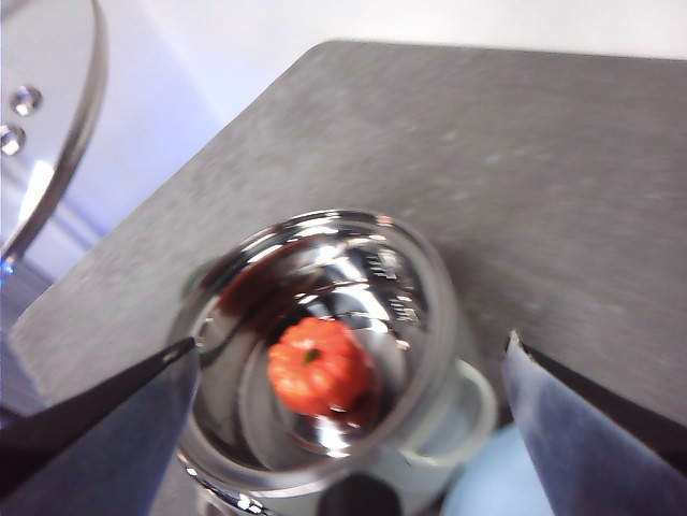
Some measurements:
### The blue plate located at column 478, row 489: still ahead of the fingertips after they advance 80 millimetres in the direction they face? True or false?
true

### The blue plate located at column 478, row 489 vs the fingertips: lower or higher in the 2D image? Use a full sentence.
The blue plate located at column 478, row 489 is lower in the 2D image.

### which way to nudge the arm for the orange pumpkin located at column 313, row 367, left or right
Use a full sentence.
The orange pumpkin located at column 313, row 367 is positioned to the gripper's left.

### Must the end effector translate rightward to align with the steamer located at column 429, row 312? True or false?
true

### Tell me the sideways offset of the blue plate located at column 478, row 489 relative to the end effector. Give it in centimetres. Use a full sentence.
Centering the tool tip on the blue plate located at column 478, row 489 calls for a sideways translation of 9.7 centimetres to the right.

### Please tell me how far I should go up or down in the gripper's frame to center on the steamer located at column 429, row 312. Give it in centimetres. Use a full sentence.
The up/down move of the end effector in its own frame that lines it up with the steamer located at column 429, row 312 is 9.4 centimetres down.

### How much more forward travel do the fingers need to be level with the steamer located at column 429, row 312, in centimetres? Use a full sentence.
The remaining forward travel before the fingers are even with the steamer located at column 429, row 312 is 20.0 centimetres.

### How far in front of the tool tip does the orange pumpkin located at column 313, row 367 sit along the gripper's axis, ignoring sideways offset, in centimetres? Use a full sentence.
The forward distance from the fingertips along the gripper's pointing direction to the orange pumpkin located at column 313, row 367 is 20.0 centimetres.

